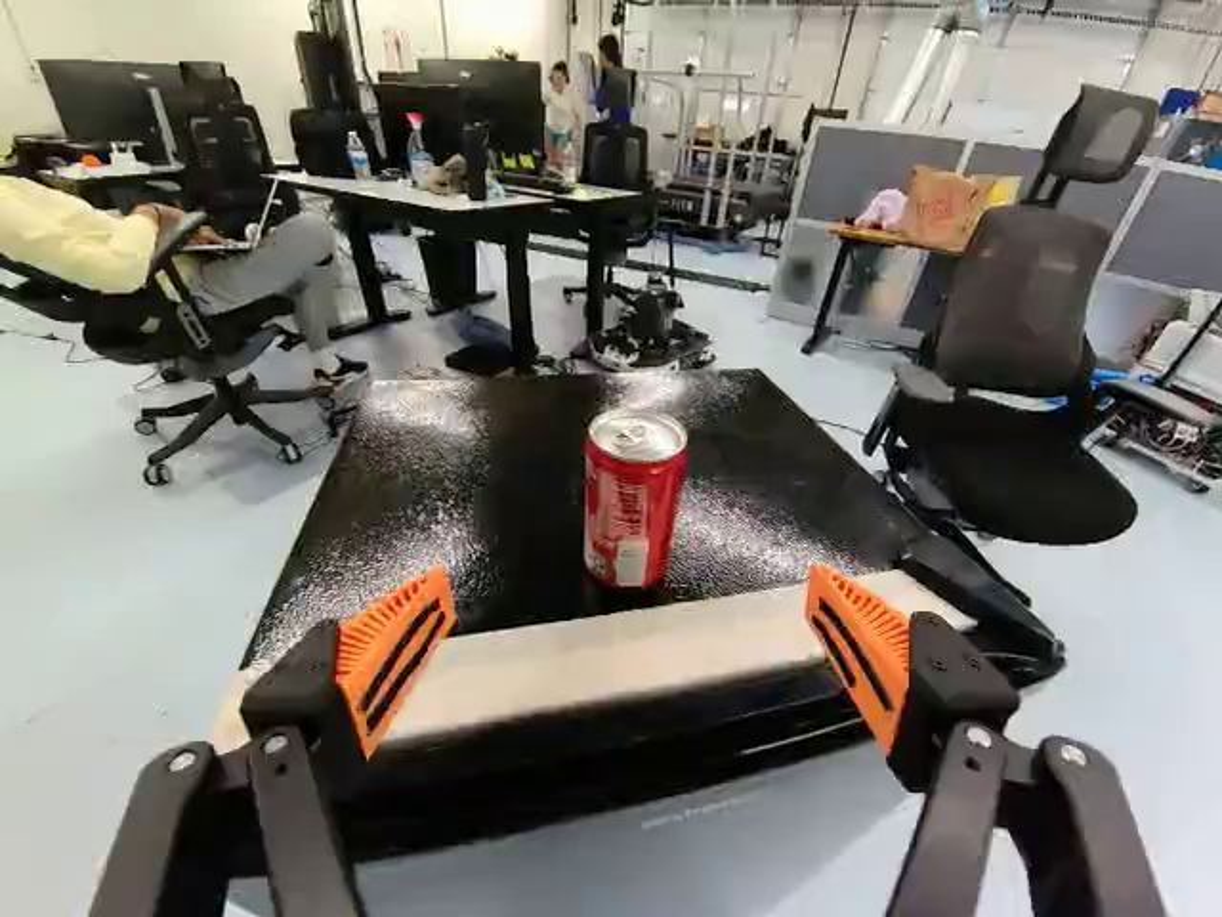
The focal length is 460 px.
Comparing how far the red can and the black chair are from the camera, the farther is the black chair.
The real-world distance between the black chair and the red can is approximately 1.45 meters.
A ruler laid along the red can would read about 0.11 meters.
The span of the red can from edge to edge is 0.06 meters.
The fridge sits 0.35 meters from the camera.
